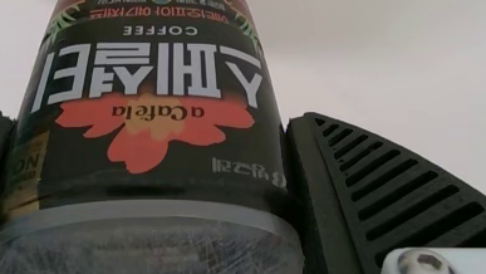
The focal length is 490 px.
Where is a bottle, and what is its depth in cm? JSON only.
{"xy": [146, 255], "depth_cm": 8.4}
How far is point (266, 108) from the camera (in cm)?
10.9
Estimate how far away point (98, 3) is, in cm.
12.2
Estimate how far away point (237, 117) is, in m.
0.099
